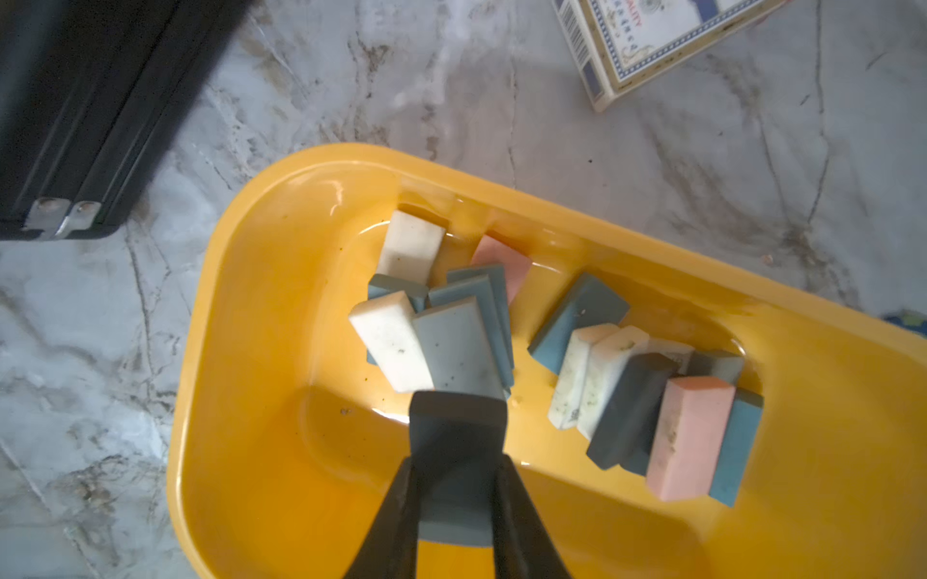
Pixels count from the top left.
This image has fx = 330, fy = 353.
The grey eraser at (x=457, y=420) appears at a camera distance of 8 centimeters.
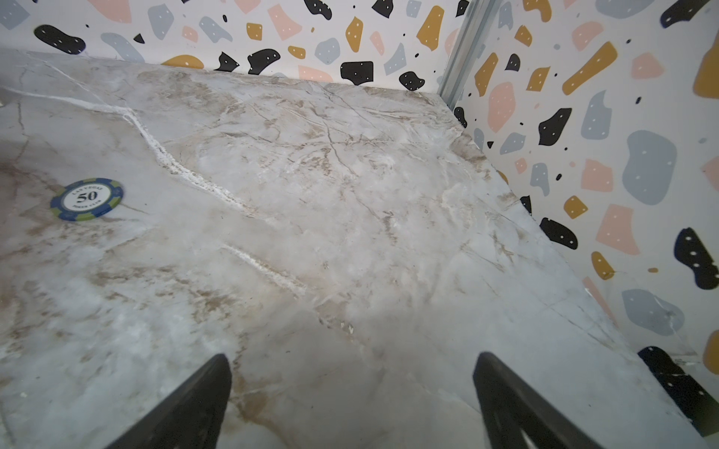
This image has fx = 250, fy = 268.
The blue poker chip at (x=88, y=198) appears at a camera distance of 18 centimeters.
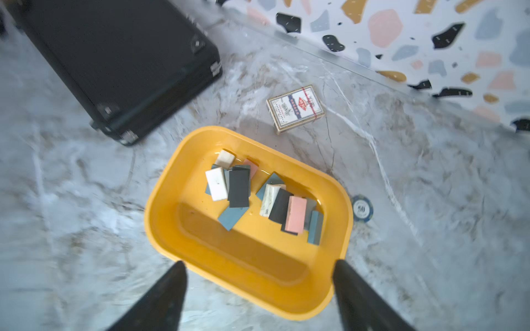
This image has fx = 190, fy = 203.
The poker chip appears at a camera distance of 30 centimeters.
